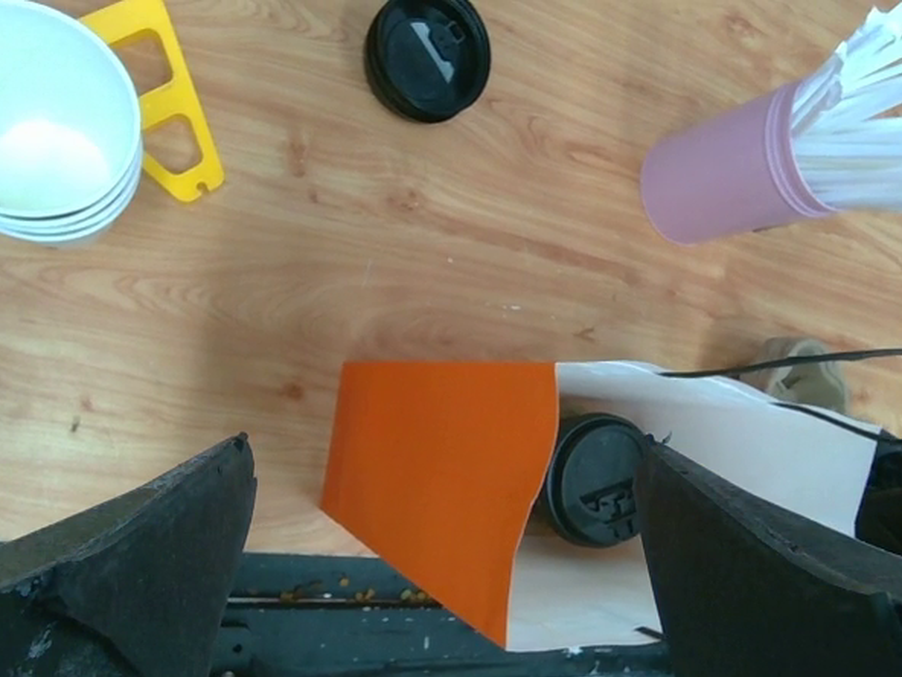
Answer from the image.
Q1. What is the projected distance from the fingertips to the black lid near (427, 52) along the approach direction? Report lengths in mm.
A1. 409

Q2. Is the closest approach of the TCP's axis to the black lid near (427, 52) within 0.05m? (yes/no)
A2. no

